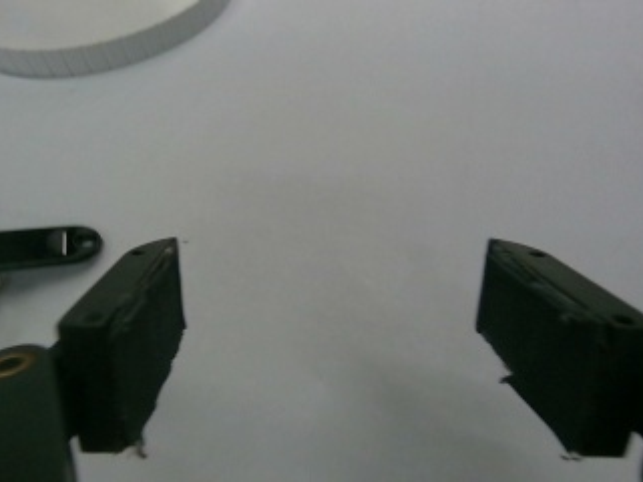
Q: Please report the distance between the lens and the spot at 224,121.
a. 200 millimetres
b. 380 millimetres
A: a. 200 millimetres
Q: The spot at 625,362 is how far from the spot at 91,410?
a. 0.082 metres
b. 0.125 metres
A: a. 0.082 metres
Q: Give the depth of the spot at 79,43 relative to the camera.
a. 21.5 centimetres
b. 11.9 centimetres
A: a. 21.5 centimetres
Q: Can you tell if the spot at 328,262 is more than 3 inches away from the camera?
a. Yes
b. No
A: a. Yes
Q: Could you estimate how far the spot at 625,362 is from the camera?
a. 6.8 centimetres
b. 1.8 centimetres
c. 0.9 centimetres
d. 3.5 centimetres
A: a. 6.8 centimetres
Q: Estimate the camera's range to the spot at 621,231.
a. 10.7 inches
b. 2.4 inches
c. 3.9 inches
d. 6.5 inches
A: d. 6.5 inches
